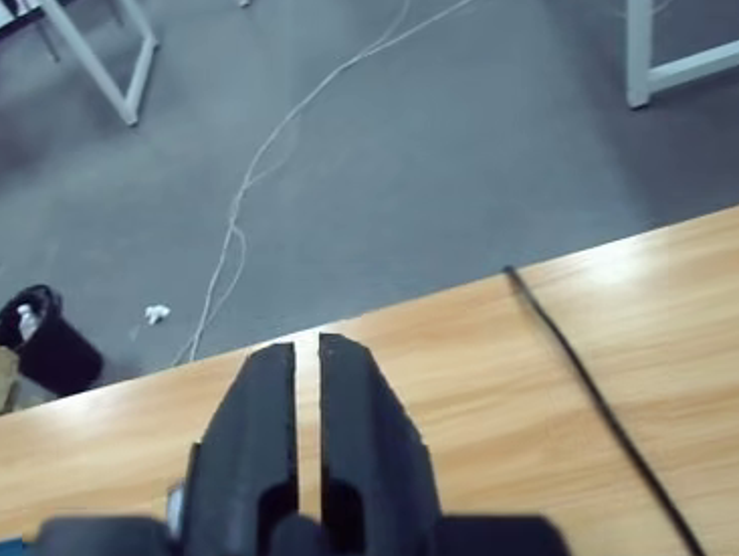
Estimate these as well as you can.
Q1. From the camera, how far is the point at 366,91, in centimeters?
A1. 236.3

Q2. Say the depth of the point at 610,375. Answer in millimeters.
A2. 476

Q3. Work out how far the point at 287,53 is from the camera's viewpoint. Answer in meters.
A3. 2.791

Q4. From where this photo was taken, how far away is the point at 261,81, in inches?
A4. 106.8

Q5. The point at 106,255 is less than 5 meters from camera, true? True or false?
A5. true

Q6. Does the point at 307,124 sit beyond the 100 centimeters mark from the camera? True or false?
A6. true

